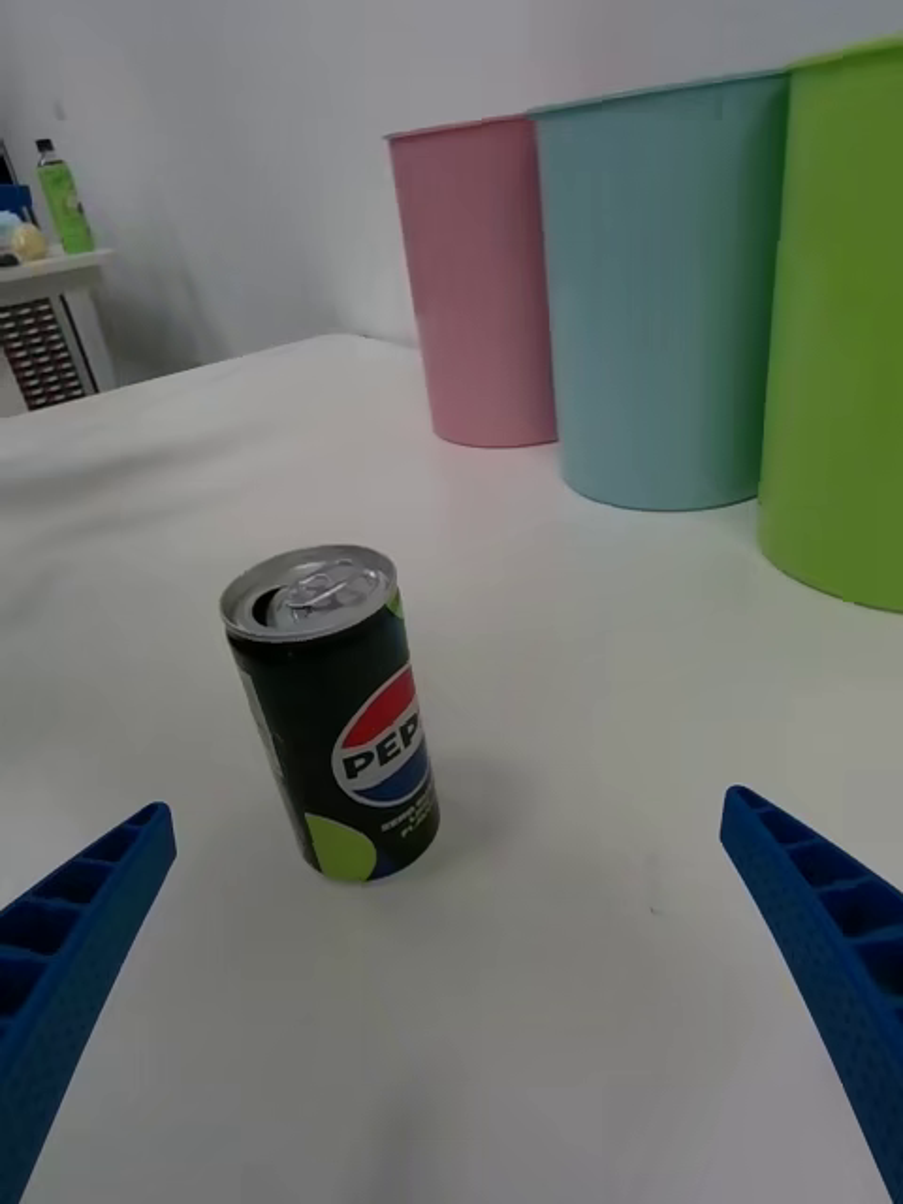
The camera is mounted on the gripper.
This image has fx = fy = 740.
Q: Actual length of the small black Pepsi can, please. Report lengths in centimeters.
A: 11.3 centimeters.
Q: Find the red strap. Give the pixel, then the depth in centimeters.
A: I can't spot any red strap.
